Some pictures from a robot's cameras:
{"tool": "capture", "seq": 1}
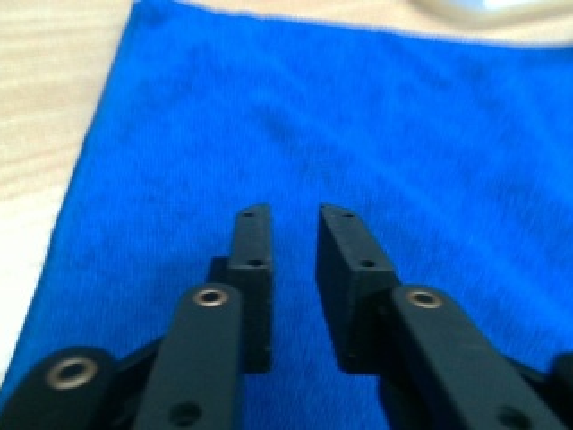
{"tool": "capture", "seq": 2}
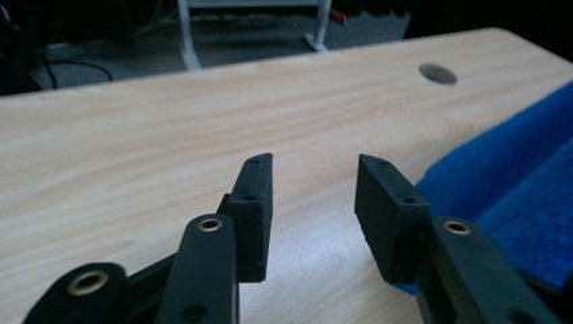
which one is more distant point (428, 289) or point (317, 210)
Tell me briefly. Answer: It's point (317, 210).
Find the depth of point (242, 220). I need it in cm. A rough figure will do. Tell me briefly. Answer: Roughly 8 cm.
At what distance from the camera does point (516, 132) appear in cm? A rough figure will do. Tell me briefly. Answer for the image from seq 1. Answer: 20 cm, roughly.
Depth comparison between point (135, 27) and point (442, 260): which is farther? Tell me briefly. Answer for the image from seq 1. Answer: Point (135, 27) lies farther out.
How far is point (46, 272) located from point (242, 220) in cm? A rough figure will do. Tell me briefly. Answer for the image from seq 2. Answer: Straight line: 16 cm.
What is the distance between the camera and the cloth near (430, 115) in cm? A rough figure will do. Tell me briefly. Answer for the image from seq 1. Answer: The cloth near (430, 115) sits about 20 cm away.
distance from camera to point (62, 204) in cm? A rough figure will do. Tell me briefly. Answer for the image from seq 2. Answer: I'd say 19 cm.
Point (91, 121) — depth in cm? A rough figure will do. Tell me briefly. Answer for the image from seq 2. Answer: It's about 24 cm away.
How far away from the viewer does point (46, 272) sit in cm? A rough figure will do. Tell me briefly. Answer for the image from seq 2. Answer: About 16 cm from the camera.
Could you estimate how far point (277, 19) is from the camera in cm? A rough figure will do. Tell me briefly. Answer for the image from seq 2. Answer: Its depth is about 194 cm.
